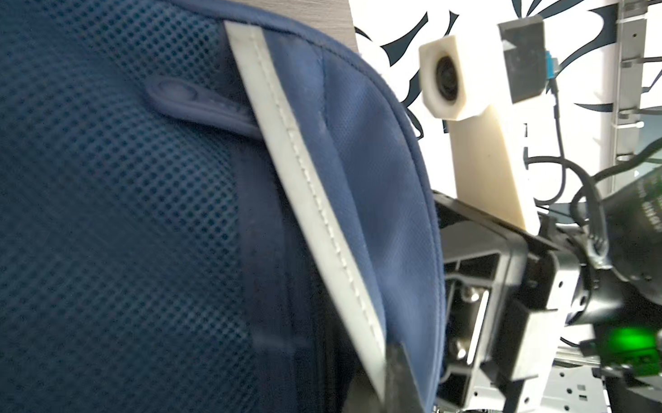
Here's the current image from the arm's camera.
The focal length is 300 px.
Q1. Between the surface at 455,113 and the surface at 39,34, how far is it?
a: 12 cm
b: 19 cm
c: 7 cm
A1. a

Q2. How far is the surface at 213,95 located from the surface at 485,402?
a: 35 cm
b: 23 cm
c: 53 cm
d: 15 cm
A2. d

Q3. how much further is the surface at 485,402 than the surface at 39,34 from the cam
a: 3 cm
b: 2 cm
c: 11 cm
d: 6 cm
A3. d

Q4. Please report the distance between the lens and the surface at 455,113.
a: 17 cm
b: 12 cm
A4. b

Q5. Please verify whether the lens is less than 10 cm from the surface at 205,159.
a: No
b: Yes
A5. b

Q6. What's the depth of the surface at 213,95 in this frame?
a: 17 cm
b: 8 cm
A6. b

